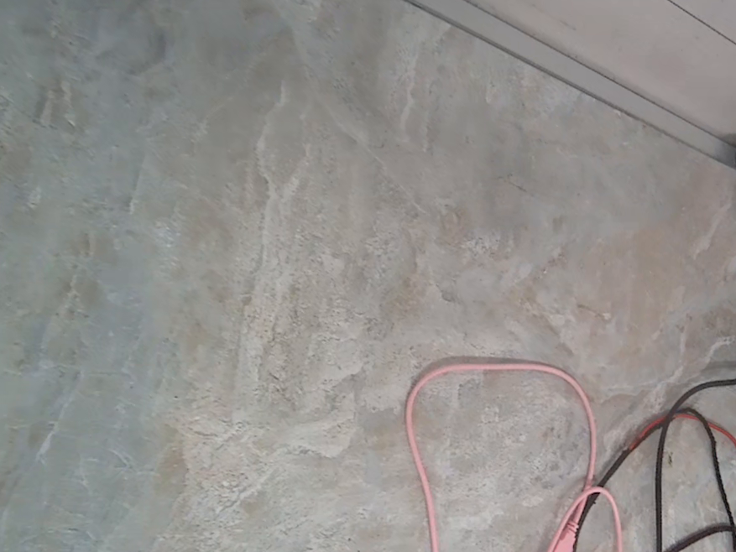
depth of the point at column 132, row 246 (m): 0.358
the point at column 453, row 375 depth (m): 0.386
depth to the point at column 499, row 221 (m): 0.421
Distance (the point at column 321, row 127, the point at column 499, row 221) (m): 0.136
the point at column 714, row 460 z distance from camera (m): 0.428
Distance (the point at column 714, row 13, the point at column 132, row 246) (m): 0.431
